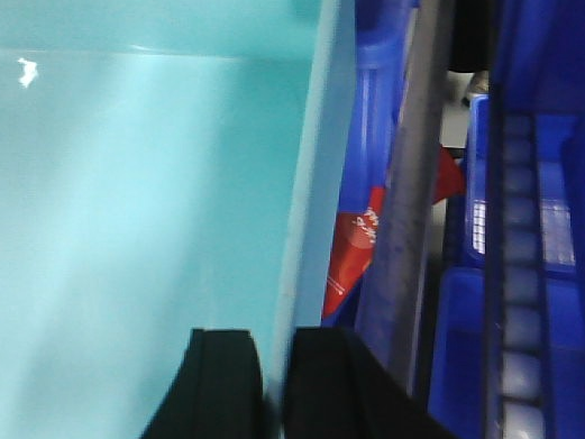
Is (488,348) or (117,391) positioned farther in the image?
(488,348)

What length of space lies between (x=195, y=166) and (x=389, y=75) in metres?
0.139

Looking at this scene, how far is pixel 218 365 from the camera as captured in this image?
0.099m

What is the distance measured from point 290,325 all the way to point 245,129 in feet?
0.461

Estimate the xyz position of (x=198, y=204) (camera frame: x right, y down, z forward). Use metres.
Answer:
(-0.040, -0.006, 0.231)

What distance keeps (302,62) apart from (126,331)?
144 mm

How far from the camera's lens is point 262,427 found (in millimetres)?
93

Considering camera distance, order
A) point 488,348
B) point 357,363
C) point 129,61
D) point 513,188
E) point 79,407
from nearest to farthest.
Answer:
point 357,363 < point 79,407 < point 129,61 < point 488,348 < point 513,188

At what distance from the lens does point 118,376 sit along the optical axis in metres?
0.220

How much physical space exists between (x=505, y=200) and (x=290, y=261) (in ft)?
1.263

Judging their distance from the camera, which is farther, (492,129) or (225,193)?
(492,129)

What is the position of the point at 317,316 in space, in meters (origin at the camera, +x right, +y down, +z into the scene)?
(0.007, 0.027, 0.156)

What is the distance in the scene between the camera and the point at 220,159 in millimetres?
235

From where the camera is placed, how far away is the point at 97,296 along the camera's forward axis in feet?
0.746

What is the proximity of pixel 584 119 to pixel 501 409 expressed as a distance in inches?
10.43

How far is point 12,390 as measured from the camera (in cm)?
22.0

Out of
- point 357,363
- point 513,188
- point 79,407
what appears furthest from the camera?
point 513,188

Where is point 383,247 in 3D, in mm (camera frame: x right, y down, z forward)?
(64, 20, 394)

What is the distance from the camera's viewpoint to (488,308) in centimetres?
40.7

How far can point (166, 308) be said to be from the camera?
22.3cm

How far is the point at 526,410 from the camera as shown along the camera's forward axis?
0.356 meters

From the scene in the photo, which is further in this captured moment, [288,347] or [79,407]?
[79,407]

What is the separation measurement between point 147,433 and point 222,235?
0.152m
